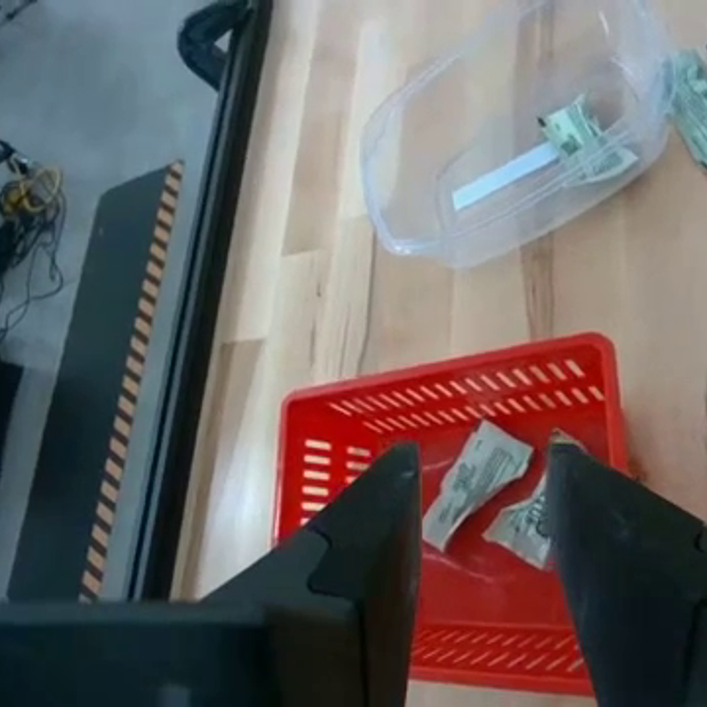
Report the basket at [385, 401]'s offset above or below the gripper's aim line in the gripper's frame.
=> down: 56 mm
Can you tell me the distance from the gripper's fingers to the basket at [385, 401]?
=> approx. 170 mm
